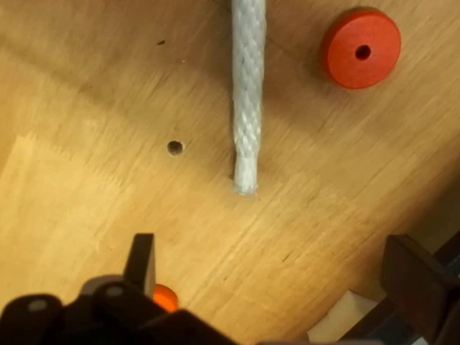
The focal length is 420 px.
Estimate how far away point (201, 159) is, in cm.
26.4
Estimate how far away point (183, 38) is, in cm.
22.5
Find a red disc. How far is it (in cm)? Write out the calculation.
Location: (361, 47)
Edges: (322, 49), (400, 49)
Apparent span = 400 − 322 = 78 px
Actual span ≈ 3.8 cm
Distance = focal length × actual span ÷ apparent span = 420 × 3.8 ÷ 78 = 20.5 cm
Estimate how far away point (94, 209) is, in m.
0.29
